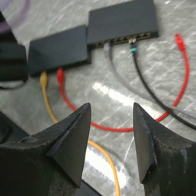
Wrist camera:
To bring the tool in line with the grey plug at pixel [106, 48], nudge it left.
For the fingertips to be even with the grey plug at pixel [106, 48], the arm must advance 0.232 metres.
